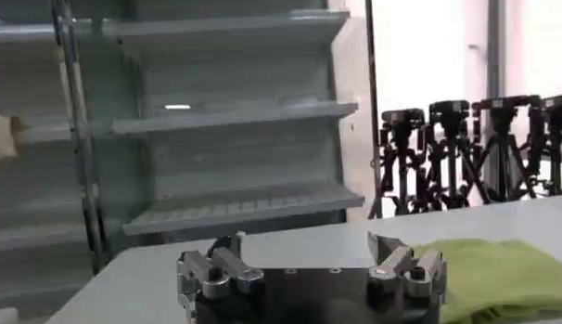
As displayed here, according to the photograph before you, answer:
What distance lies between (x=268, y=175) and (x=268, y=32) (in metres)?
0.66

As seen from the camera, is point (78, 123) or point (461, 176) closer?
point (78, 123)

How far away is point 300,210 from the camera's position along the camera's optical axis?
3.843 feet

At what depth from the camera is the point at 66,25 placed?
3.106 ft

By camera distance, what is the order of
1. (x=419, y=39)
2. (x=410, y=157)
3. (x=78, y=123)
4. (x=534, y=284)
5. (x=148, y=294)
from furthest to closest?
(x=419, y=39), (x=410, y=157), (x=78, y=123), (x=148, y=294), (x=534, y=284)

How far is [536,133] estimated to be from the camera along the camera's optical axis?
1.28 metres

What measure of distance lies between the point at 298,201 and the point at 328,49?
781 mm

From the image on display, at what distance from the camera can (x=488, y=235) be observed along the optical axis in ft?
1.90

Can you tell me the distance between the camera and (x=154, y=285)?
51.4cm

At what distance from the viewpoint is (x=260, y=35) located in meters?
1.24

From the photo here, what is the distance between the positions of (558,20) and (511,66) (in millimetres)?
392

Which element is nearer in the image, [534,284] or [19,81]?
[534,284]

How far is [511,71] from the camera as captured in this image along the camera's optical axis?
6.026 ft

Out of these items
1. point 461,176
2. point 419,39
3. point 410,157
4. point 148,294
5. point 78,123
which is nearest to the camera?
point 148,294

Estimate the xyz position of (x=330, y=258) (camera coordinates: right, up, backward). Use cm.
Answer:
(9.0, -17.4, -54.8)

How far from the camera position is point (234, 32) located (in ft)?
3.77

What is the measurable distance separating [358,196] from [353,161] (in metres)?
0.40

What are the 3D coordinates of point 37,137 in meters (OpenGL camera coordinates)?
(-0.835, 0.082, -1.064)

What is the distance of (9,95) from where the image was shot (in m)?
1.38

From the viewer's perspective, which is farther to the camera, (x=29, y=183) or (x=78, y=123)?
(x=29, y=183)

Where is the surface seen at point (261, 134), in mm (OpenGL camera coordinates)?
(-95, 134, -1490)

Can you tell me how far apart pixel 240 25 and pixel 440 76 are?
1.31 metres

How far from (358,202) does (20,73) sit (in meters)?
1.56
